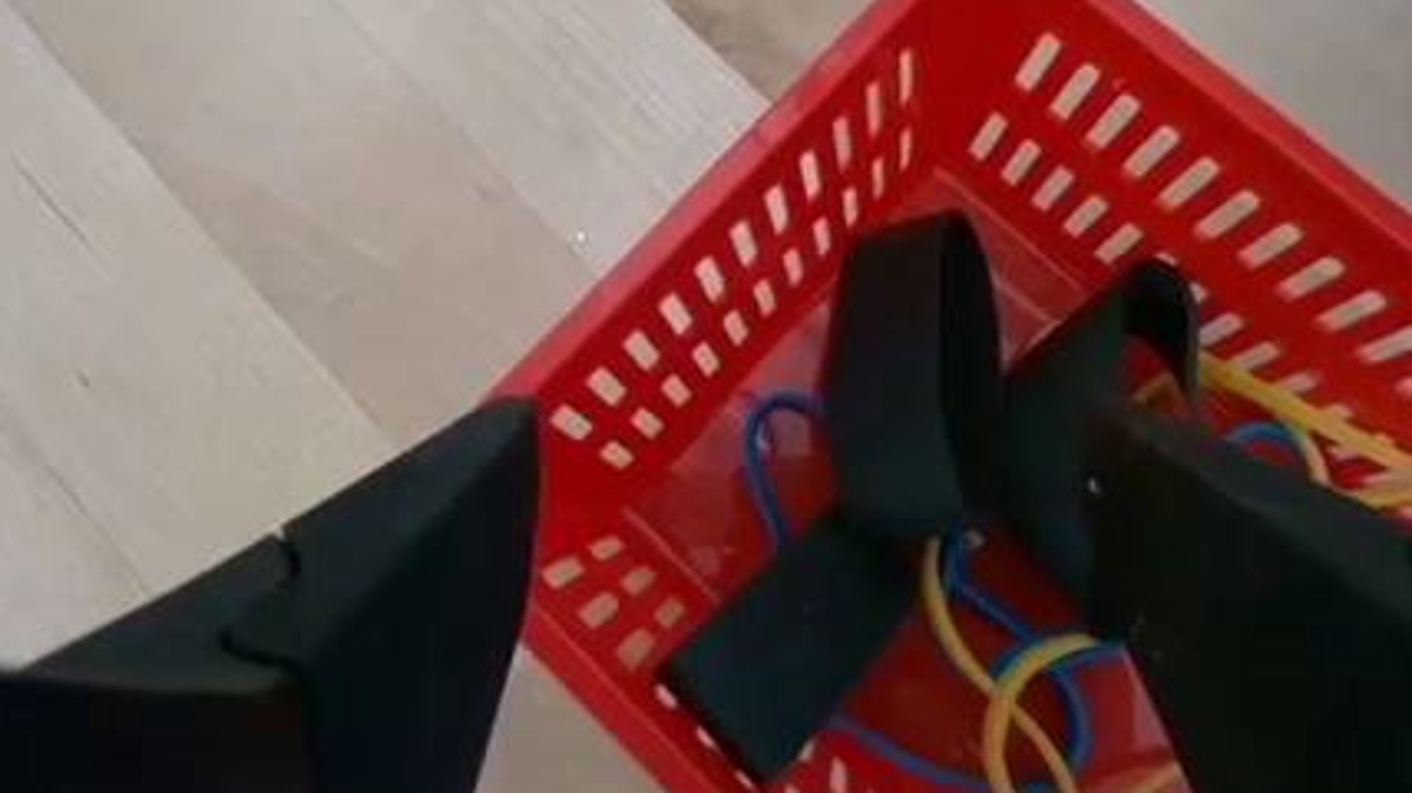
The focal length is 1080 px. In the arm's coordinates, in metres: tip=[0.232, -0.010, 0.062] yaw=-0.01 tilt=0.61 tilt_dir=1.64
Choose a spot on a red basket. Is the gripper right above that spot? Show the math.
Red basket: pixel (758, 199)
Where the gripper would land: (808, 482)
Offset right in the image ≈ -0.006 m
Offset up in the image ≈ 0.035 m
Image right, in the arm's axes = (cos(yaw), sin(yaw)) = (cos(-0.01), sin(-0.01)) = (1.000, -0.010)
Image up, in the arm's axes = (-sin(yaw), cos(yaw)) = (0.010, 1.000)
Move = offset right × image right + offset up × image up = -0.006 × (1.000, -0.010) + 0.035 × (0.010, 1.000) = (-0.006, 0.035) m
Goal = tip + move = (0.232, -0.010) + (-0.006, 0.035) = (0.226, 0.025) m
Distance to move = √((-0.006)² + 0.035²) = 0.036 m
Lined up (within 0.02 m)? 0.036 ≥ 0.02, so no
